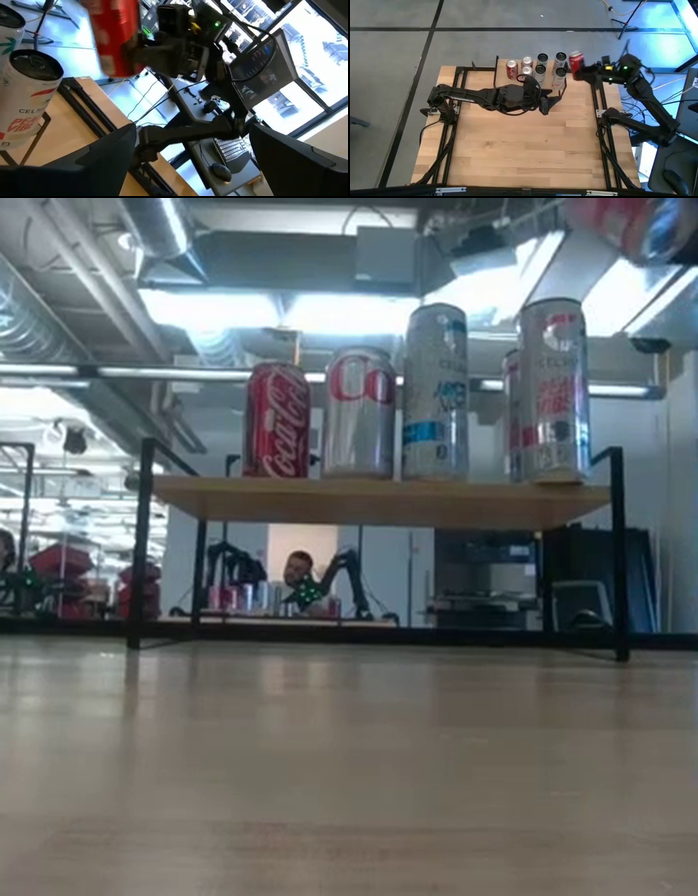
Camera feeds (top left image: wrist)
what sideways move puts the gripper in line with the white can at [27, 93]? Maybe 0.186 meters to the left.
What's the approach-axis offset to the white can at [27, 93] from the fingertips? The white can at [27, 93] is 0.100 meters ahead.
